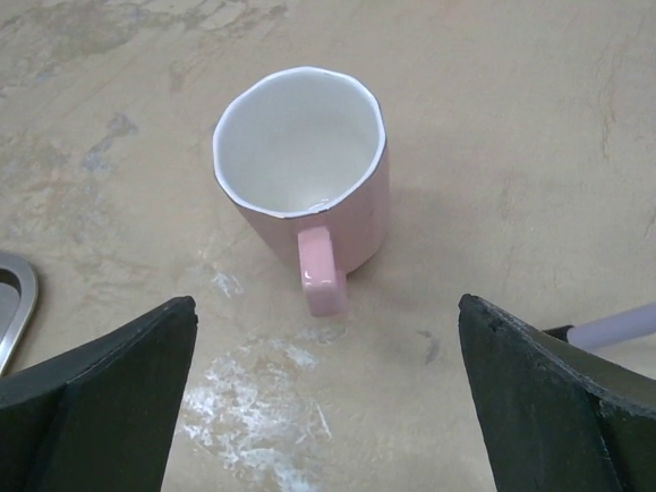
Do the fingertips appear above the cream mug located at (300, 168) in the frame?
No.
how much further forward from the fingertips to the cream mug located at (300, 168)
5.4 inches.
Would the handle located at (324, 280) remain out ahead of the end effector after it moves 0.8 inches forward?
Yes.
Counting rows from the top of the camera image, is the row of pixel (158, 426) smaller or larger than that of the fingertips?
Larger.
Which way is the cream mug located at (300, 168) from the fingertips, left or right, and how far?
Left by 0.5 inches.
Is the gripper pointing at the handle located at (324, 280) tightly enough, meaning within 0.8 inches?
No.
